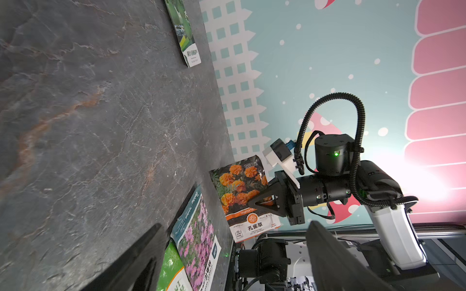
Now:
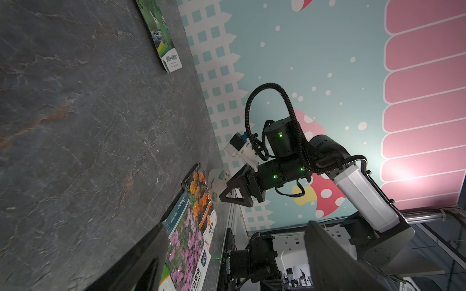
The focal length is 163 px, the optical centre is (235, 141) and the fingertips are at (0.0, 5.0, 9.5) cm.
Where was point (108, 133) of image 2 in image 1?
[134, 123]
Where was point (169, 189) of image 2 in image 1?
[185, 182]
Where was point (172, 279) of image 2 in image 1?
[186, 273]
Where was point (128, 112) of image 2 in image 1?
[152, 104]
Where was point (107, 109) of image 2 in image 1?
[133, 99]
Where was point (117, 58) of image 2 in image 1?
[144, 50]
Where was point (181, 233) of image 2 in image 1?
[195, 228]
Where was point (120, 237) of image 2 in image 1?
[140, 226]
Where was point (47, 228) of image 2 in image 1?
[78, 211]
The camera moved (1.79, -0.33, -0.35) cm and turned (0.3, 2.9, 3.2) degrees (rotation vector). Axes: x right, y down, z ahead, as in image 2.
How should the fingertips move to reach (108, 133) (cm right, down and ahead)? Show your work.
In image 1: (134, 123)
Lens distortion: small
Without the rotation = (134, 123) rotated by (-0.3, -2.9, -3.2) degrees = (121, 129)
Shift in x = 121 − 108 = 13 px
Pixels from centre = 121 − 235 = -114 px
Depth = (focal length × move right − pixels from centre × move ahead) ÷ shift = (163 × 1.79 − (-114) × (-0.35)) ÷ 13 = (291.77 − 39.9) ÷ 13 = 251.87 ÷ 13 = 19.4 cm
Right of the camera = (x − centre x) × depth ÷ focal length = (108 − 235) × 19.4 ÷ 163 = -15.1 cm
Down from the camera = (y − centre y) × depth ÷ focal length = (133 − 141) × 19.4 ÷ 163 = -1.0 cm
From the fingertips = (right, down, depth) − fingertips = (-15.1, -1.0, 19.4) − (0.0, 5.0, 9.5) = (-15.1, -6.0, 9.9) cm
If I closed now, would that point be between the fingertips? no
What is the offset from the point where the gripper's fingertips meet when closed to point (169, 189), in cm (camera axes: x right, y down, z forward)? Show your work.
In image 1: (185, 182)
Lens distortion: small
Without the rotation = (185, 182) rotated by (-0.3, -2.9, -3.2) degrees = (178, 187)
Shift in x = 178 − 169 = 9 px, too small to triangulate
Estimated depth ≈ 28.9 cm
Right of the camera ≈ -11.7 cm
Down from the camera ≈ 8.0 cm
From the fingertips = (right, down, depth) − fingertips = (-11.7, 8.0, 28.9) − (0.0, 5.0, 9.5) = (-11.7, 3.0, 19.4) cm
If I closed now, would that point be between the fingertips? no
